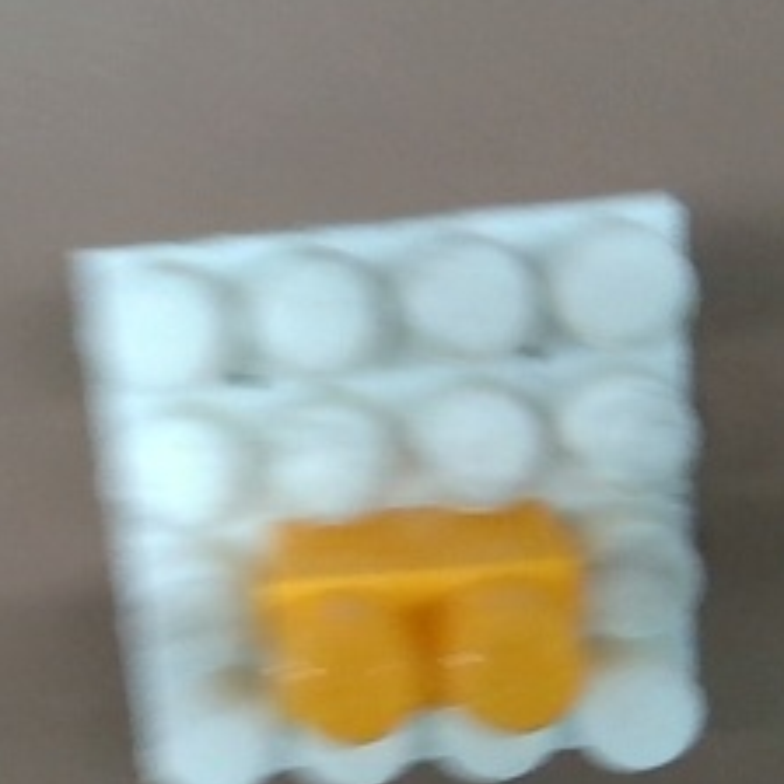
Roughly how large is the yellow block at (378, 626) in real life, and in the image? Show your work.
Physical span ≈ 6.4 cm
Opposite edges: (263, 636), (584, 610)
Apparent span = √((584 - 263)² + (636 - 610)²) = 322 px
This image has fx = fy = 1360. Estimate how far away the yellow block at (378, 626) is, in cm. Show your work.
Depth = focal length × physical span / apparent span = 1360 × 6.4 / 322 = 27.0 cm
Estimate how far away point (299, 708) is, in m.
0.267
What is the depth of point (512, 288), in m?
0.281
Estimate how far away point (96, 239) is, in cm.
30.3
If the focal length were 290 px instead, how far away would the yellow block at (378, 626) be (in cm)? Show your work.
Depth = focal length × physical span / apparent span = 290 × 6.4 / 322 = 5.8 cm
